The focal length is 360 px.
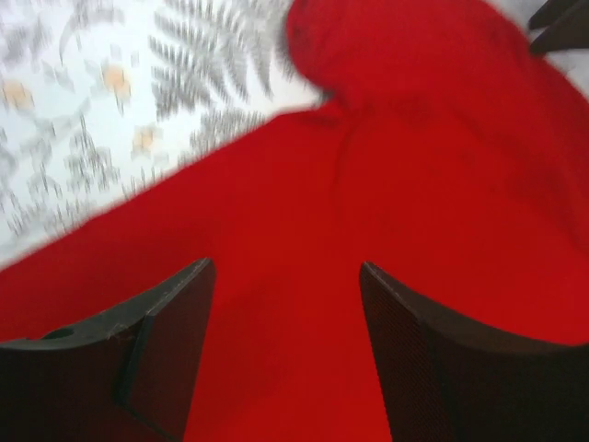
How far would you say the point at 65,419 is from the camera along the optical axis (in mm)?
57

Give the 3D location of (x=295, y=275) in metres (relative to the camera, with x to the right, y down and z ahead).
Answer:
(0.006, 0.036, 0.256)

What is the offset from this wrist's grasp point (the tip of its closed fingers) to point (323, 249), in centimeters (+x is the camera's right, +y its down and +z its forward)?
(2.8, 0.0, 11.5)

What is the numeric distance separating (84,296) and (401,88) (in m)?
0.28

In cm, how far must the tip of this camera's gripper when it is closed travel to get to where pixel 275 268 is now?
10.4

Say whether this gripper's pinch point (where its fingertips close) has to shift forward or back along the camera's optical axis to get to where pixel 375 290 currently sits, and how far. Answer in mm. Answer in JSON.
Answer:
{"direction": "back", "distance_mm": 29}

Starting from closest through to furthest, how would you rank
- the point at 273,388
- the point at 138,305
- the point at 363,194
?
the point at 138,305
the point at 273,388
the point at 363,194

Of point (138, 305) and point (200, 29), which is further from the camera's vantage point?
point (200, 29)

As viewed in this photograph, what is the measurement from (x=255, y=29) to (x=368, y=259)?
0.19 m

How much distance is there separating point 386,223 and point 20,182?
9.71 inches

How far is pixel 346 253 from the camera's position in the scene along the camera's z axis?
270mm

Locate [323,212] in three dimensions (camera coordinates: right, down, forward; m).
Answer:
(0.027, -0.009, 0.266)

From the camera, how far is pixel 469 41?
0.32 metres

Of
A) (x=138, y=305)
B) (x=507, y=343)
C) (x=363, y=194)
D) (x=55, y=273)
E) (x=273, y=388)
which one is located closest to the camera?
(x=507, y=343)

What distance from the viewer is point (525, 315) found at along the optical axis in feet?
1.05

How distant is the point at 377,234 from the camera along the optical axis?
0.915 ft

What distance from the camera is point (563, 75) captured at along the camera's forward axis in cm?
35.5

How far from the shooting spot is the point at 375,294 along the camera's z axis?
0.12 metres

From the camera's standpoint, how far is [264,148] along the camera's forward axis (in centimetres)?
25.5

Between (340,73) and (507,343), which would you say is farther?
(340,73)

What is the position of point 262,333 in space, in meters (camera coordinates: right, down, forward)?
(-0.017, 0.075, 0.247)

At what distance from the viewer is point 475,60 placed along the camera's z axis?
0.32 m

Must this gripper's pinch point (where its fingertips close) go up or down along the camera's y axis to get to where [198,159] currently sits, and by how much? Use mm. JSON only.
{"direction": "up", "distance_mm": 61}

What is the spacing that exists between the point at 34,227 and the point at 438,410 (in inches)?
9.03

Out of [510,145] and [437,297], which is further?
[510,145]

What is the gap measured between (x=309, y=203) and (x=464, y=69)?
7.61 inches

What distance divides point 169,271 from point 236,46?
0.16 m
